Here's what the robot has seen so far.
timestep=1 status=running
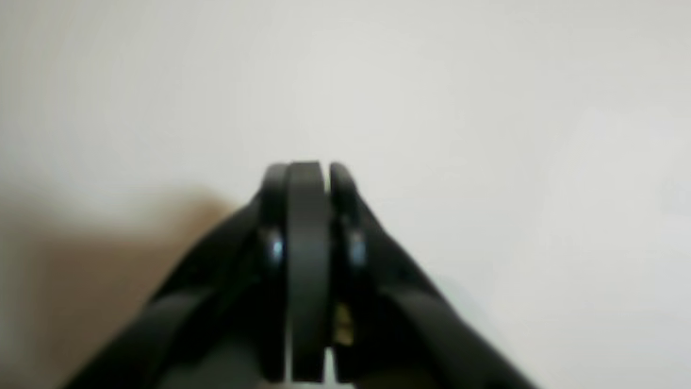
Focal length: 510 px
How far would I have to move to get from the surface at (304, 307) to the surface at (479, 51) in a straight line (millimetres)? 115
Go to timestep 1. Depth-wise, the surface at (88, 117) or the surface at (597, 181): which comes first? surface at (597, 181)
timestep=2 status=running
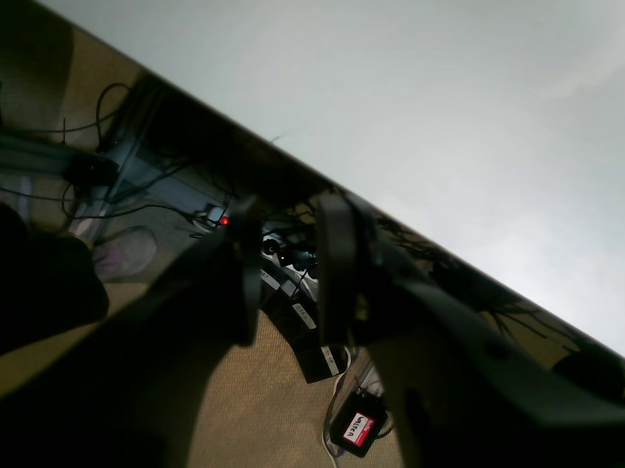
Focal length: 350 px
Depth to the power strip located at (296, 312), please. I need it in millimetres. 989
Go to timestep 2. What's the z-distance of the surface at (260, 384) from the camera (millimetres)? 1053
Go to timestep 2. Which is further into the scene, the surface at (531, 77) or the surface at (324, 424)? surface at (324, 424)
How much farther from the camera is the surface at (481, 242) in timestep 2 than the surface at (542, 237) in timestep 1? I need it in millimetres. 28
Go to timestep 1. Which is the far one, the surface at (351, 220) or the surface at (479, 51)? surface at (479, 51)
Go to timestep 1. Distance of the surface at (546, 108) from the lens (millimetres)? 164
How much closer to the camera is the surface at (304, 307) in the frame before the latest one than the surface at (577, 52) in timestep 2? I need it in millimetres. 92
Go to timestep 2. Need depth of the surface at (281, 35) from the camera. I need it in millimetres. 176
